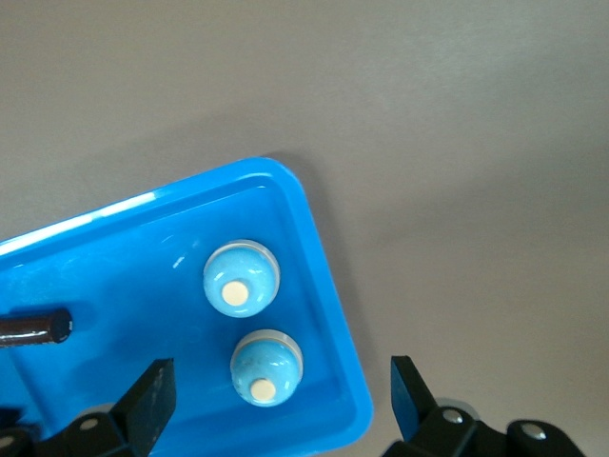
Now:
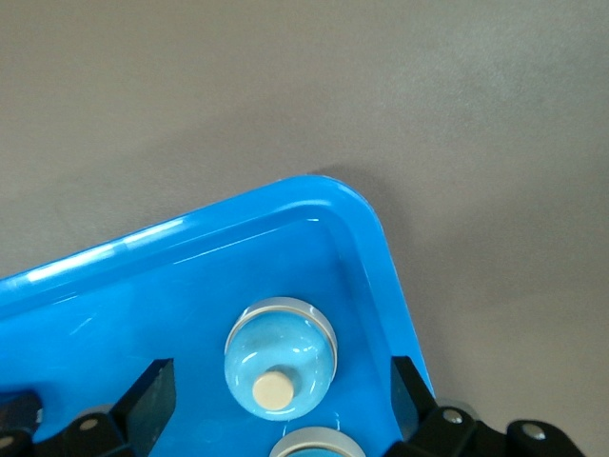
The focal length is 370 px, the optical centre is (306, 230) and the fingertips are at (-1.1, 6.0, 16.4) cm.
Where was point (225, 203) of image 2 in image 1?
[203, 174]
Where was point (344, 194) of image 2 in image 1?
[281, 170]
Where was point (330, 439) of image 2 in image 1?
[277, 335]
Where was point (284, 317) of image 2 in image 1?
[244, 250]
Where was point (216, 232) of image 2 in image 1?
[196, 194]
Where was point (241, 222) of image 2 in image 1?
[213, 187]
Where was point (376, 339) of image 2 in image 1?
[305, 269]
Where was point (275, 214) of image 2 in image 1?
[236, 182]
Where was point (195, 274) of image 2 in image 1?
[182, 224]
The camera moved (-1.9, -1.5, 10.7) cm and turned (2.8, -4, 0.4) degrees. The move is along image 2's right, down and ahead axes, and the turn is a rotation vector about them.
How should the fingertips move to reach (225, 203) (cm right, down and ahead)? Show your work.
In image 1: (203, 174)
Lens distortion: small
Without the rotation = (203, 174) rotated by (-2.8, 4, -0.4) degrees = (231, 194)
Parallax in y = 194 - 203 = -9 px, too small to triangulate
Estimated depth ≈ 17.4 cm
Right of the camera = (x - centre x) * depth / focal length = (225 - 306) * 17.4 / 370 = -3.8 cm
Down from the camera = (y - centre y) * depth / focal length = (203 - 230) * 17.4 / 370 = -1.3 cm
From the fingertips = (right, down, depth) - fingertips = (-3.8, -1.3, 17.4) - (-1.1, 6.0, 16.4) = (-2.7, -7.3, 1.0) cm
Between the fingers? no
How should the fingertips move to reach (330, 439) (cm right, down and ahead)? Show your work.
In image 1: (277, 335)
Lens distortion: small
Without the rotation = (277, 335) rotated by (-2.8, 4, -0.4) degrees = (303, 355)
Parallax in y = 355 - 439 = -84 px
Pixels from centre = 355 - 230 = 125 px
Depth = (focal length * move down - pixels from centre * move ahead) / parallax = (370 * (-1.5) - 125 * 10.7) / (-84) = (-555 - 1337.5) / (-84) = -1892.5 / (-84) = 22.5 cm
Right of the camera = (x - centre x) * depth / focal length = (330 - 306) * 22.5 / 370 = 1.5 cm
Down from the camera = (y - centre y) * depth / focal length = (439 - 230) * 22.5 / 370 = 12.7 cm
From the fingertips = (right, down, depth) - fingertips = (1.5, 12.7, 22.5) - (-1.1, 6.0, 16.4) = (2.6, 6.7, 6.1) cm
Between the fingers? no
